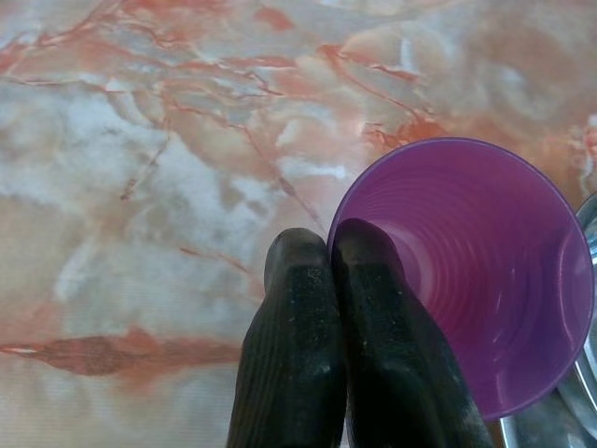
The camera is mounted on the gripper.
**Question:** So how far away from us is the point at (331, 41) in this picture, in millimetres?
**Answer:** 252 mm

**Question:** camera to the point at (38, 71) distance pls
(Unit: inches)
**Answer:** 8.5 in

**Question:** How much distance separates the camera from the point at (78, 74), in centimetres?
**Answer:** 21.8 cm

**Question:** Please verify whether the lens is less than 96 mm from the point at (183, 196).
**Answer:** nope

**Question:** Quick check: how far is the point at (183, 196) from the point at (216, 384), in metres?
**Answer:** 0.093 m

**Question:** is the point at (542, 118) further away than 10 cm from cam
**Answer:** yep

